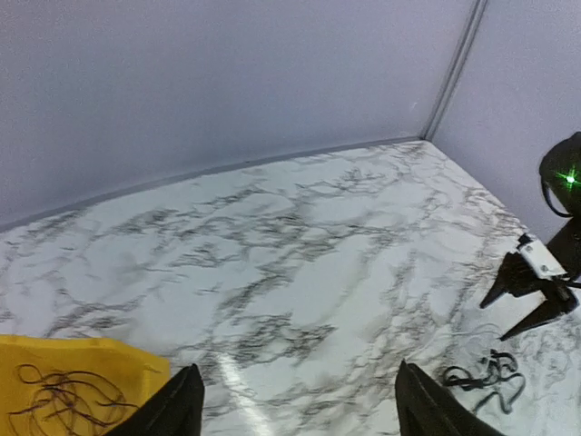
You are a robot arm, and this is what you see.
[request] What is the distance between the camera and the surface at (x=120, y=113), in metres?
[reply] The distance from the camera to the surface at (x=120, y=113) is 0.37 metres.
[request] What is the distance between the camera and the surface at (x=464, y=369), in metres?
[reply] The distance from the camera to the surface at (x=464, y=369) is 0.32 metres.
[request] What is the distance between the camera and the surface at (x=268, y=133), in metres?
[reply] The distance from the camera to the surface at (x=268, y=133) is 0.54 metres.
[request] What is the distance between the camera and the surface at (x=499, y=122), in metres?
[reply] The distance from the camera to the surface at (x=499, y=122) is 0.62 metres.
